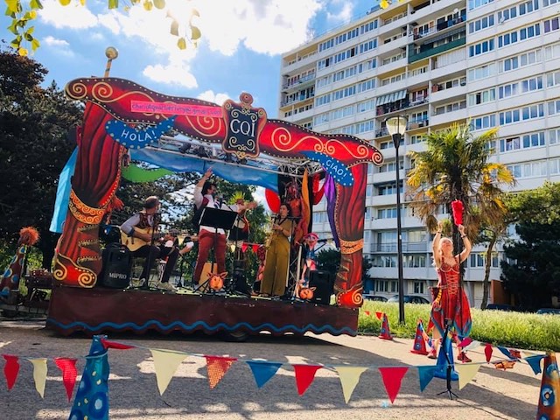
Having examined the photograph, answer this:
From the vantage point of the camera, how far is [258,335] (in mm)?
10336

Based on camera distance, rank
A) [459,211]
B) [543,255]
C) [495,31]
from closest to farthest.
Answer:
[459,211], [543,255], [495,31]

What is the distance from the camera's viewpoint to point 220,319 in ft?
29.3

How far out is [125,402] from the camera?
4551 mm

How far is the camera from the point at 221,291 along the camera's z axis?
31.5 feet

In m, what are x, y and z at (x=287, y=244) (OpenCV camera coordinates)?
(0.18, 0.82, 11.16)

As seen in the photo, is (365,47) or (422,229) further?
(365,47)

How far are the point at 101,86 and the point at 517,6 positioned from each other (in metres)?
42.1

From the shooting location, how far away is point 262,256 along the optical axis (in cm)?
1250

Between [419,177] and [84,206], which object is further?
[419,177]

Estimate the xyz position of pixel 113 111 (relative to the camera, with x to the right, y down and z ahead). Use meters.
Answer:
(-3.06, -1.81, 8.62)

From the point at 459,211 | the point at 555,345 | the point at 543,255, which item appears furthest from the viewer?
the point at 543,255

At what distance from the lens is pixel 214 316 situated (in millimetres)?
8906

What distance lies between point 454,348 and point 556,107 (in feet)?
109

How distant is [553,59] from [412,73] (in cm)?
1419

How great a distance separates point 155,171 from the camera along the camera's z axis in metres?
11.1

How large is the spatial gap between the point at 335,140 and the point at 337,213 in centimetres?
167

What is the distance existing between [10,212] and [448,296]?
17005mm

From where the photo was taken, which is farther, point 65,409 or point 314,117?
point 314,117

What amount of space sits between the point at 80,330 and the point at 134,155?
417 centimetres

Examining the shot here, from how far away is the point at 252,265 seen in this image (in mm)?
26438

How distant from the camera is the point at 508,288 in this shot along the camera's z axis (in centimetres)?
3309

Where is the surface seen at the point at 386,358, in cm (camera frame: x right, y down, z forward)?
(195, 273, 863)
